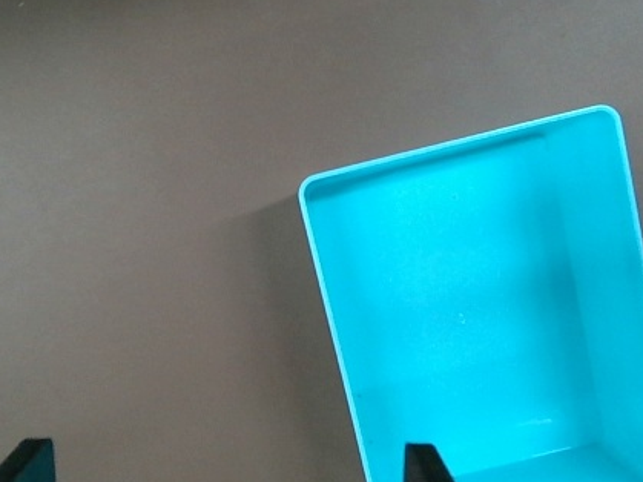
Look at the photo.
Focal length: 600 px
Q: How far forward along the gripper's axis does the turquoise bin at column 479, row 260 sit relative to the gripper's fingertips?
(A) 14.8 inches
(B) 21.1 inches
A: (A)
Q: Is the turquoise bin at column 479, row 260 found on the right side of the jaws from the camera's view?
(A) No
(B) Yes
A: (B)
